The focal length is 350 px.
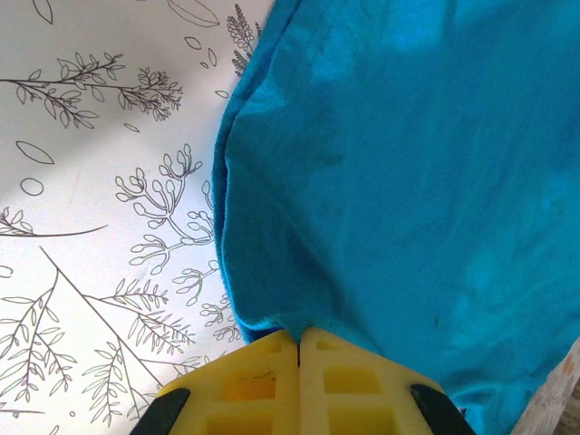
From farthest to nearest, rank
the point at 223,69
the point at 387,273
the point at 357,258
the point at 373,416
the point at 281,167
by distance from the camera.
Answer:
the point at 387,273, the point at 357,258, the point at 281,167, the point at 223,69, the point at 373,416

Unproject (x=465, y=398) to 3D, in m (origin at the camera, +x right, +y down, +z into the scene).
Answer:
(0.171, 0.179, 0.346)

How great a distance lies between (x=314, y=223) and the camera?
187 millimetres

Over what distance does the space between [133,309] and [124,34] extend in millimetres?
105

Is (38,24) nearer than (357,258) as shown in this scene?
Yes

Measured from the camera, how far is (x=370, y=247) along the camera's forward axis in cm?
21.8

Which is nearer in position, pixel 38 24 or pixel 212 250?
pixel 38 24

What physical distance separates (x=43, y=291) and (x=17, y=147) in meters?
0.051

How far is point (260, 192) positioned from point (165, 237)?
46mm

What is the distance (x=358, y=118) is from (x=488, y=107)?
0.121 m

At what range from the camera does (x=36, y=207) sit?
4.66 inches

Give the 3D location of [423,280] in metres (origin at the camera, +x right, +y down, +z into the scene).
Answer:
(0.096, 0.046, 0.260)

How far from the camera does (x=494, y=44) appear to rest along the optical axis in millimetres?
230

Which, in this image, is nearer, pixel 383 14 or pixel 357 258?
pixel 383 14

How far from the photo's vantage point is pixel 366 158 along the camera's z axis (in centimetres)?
19.7

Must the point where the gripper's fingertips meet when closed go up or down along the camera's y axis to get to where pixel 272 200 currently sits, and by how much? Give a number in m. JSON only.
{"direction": "up", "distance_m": 0.043}

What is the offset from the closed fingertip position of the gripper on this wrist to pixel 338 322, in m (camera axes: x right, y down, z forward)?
(0.025, 0.028, 0.116)

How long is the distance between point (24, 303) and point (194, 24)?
11.8cm

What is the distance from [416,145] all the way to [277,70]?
0.105m

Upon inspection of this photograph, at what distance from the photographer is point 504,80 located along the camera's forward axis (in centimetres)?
24.7

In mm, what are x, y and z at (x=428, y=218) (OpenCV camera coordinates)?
(93, 1, 242)

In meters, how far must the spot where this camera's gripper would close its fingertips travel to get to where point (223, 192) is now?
0.081

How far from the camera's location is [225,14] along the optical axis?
0.139 meters

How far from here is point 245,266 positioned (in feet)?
0.490

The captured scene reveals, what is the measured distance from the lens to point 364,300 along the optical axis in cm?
22.7

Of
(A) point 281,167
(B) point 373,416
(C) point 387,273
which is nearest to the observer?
(B) point 373,416

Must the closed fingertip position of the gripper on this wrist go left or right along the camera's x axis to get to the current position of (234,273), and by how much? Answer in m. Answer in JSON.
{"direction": "left", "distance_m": 0.025}
